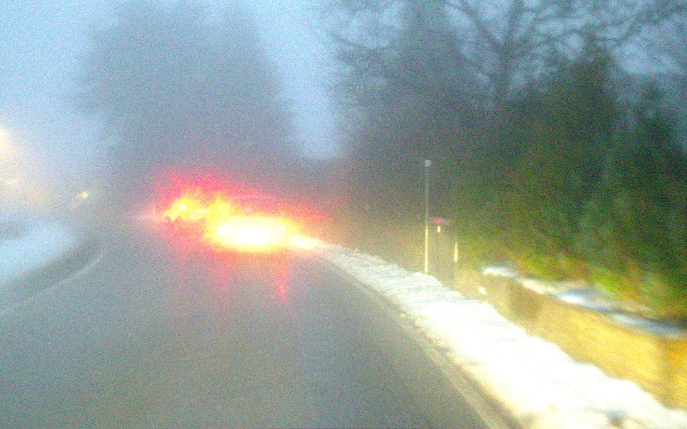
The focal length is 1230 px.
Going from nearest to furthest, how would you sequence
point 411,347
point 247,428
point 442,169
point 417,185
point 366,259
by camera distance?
1. point 247,428
2. point 411,347
3. point 442,169
4. point 417,185
5. point 366,259

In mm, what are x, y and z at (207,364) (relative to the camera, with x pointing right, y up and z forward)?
(-1204, -1379, 11048)

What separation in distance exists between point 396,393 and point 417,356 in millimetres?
2290

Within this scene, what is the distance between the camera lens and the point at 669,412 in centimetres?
777

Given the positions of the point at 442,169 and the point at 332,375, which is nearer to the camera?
the point at 332,375

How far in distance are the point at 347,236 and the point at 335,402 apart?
84.7 ft

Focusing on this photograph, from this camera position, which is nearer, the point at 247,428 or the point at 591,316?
the point at 247,428

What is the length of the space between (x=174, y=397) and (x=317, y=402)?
106 cm

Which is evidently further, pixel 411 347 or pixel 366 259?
pixel 366 259

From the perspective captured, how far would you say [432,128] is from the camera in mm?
17229

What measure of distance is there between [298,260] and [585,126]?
1526 cm

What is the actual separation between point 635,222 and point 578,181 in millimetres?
2327

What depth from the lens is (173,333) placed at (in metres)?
13.4

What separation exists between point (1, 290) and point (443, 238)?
6973 mm

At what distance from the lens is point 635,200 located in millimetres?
9636

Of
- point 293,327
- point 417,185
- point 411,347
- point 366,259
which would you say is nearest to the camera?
point 411,347

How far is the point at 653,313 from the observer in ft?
32.3

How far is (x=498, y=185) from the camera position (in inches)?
630

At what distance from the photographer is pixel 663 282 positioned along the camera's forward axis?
372 inches

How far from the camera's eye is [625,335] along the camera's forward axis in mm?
9236

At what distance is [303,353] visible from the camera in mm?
11908

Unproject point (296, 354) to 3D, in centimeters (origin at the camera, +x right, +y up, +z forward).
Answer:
(-43, -136, 1157)

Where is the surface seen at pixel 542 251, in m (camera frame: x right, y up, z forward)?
(1.99, -0.41, 12.15)
